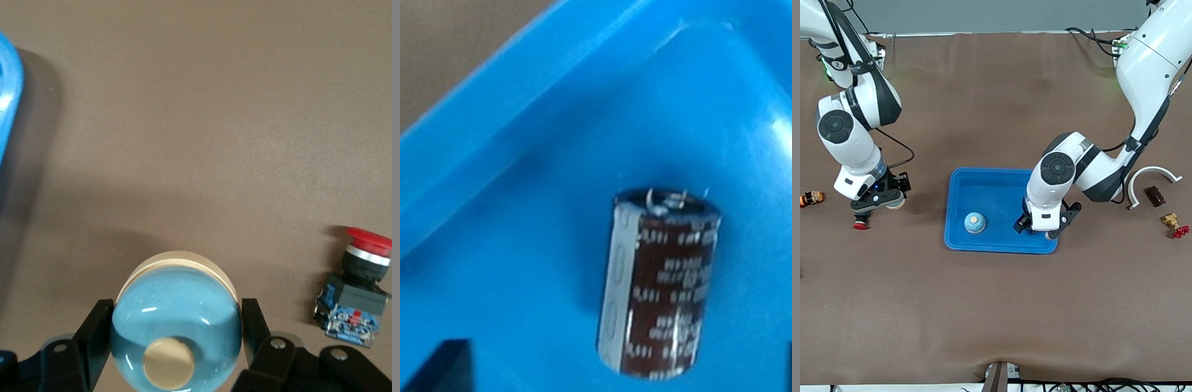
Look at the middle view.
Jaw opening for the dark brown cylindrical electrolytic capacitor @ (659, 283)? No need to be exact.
Roughly 3cm.

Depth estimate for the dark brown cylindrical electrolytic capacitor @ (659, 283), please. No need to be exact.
Roughly 16cm.

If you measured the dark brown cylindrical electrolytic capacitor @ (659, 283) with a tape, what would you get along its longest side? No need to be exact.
around 5cm

